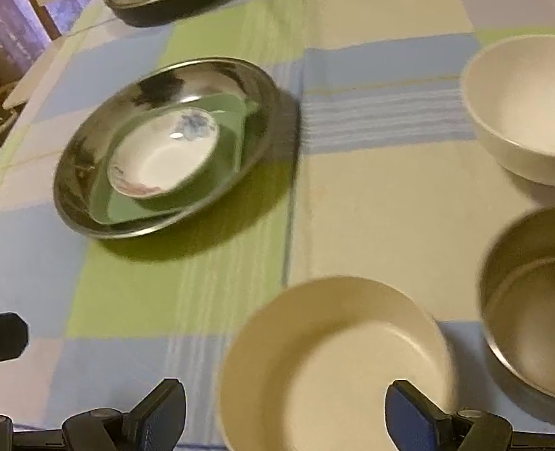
Which object, the cream bowl near (321, 397) or the spot at (418, 42), has more distance to the camera?
the spot at (418, 42)
checking depth order, the spot at (58, 140) or the spot at (475, 95) nearer the camera?
the spot at (475, 95)
Depth of the spot at (274, 441) from the viewer? (in mm)
approximately 255 mm
How do the spot at (63, 31) and the spot at (438, 46) compare, which is closer to the camera?
the spot at (438, 46)
